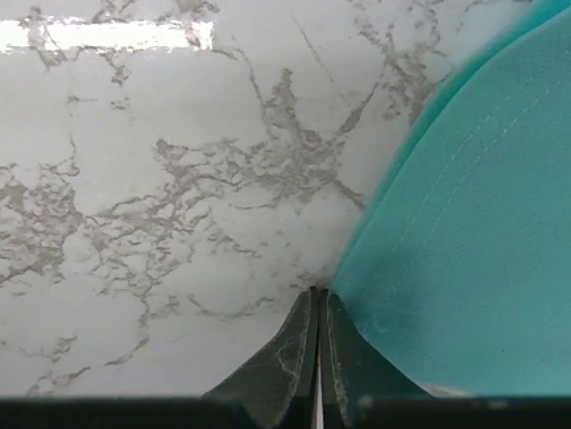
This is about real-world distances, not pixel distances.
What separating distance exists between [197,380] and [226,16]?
0.11m

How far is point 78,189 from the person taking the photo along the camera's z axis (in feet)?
0.44

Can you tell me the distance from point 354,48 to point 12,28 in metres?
0.07

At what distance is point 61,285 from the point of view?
5.78 inches

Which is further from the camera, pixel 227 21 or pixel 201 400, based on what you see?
pixel 227 21

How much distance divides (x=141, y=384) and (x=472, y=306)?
0.347 ft

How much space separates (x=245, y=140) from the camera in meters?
0.13

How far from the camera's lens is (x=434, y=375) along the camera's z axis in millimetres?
162

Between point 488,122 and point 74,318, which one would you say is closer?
point 488,122

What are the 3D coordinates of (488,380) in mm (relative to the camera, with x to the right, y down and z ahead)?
(67, 55, 163)

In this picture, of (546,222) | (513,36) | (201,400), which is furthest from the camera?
(546,222)

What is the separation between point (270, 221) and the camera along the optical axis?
139 mm

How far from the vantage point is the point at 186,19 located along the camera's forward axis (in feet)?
0.38

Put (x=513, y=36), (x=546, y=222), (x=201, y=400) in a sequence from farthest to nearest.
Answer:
1. (x=546, y=222)
2. (x=513, y=36)
3. (x=201, y=400)

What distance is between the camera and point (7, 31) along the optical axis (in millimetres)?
117

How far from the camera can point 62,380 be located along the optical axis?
163 mm

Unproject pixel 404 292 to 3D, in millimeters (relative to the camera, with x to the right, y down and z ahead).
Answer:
(35, 23, 148)

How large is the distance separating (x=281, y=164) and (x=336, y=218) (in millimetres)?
21

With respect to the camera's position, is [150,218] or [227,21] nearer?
[227,21]

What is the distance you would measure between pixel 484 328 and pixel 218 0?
0.386 feet

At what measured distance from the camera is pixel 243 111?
0.13 metres

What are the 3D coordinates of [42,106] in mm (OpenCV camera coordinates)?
(-56, -25, 124)
